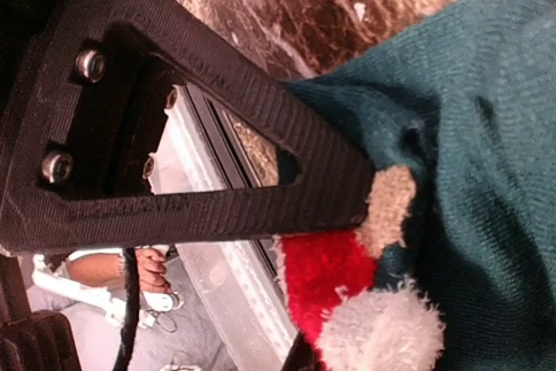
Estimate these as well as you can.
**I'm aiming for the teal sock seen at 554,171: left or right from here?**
Confirmed: right.

